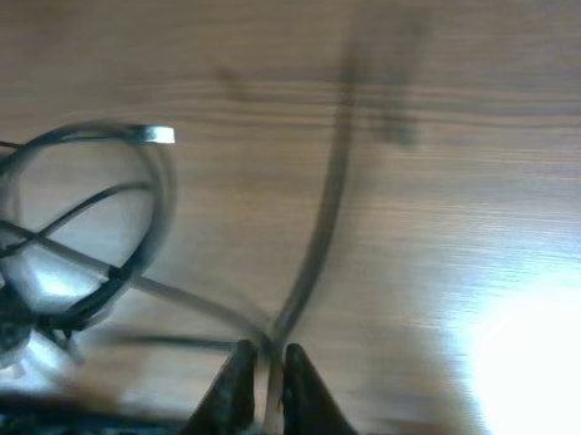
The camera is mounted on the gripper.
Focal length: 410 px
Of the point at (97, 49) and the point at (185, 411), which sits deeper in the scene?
the point at (185, 411)

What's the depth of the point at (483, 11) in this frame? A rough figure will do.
314 millimeters

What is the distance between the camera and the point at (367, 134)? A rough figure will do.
347 millimeters

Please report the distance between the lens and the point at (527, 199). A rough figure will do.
339 millimeters

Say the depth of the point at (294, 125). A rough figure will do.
354 millimeters

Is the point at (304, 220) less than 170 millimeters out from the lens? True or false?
false

